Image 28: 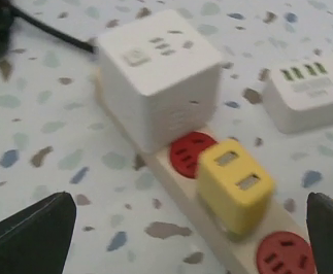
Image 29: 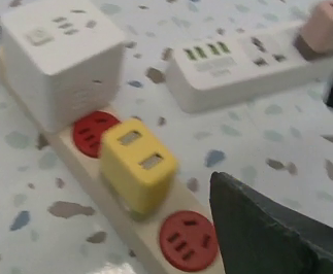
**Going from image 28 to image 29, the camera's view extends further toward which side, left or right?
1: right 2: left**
1

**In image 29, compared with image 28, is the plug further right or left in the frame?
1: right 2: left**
2

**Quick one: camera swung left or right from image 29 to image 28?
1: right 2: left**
2

